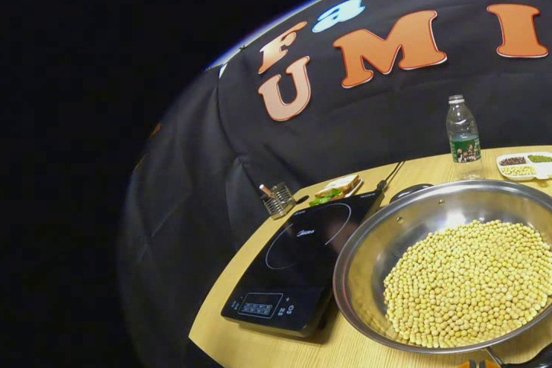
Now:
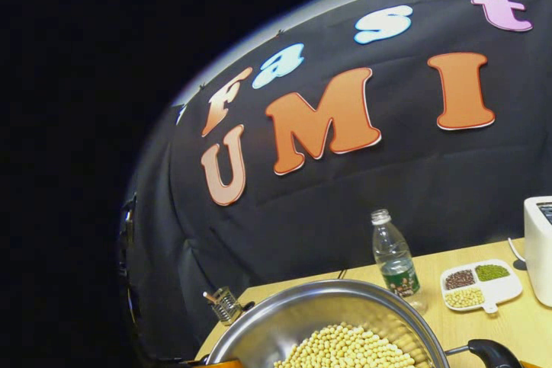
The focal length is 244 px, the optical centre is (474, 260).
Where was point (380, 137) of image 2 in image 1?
[446, 58]
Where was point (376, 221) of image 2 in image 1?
[452, 101]
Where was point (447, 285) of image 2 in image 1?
[503, 164]
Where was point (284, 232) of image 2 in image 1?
[345, 136]
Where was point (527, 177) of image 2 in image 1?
out of view
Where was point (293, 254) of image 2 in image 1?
[353, 156]
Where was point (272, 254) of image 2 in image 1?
[330, 157]
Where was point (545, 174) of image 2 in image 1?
out of view
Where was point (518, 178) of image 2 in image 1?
out of view
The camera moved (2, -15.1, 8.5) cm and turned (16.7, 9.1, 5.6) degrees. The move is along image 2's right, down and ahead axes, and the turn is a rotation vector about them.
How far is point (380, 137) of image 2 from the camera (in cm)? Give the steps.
Match in image 1: (446, 58)
Lens distortion: too large to triangulate
Depth: about 57.7 cm
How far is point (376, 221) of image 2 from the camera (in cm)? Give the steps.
Match in image 1: (452, 101)
Lens distortion: too large to triangulate
Depth: about 36.9 cm
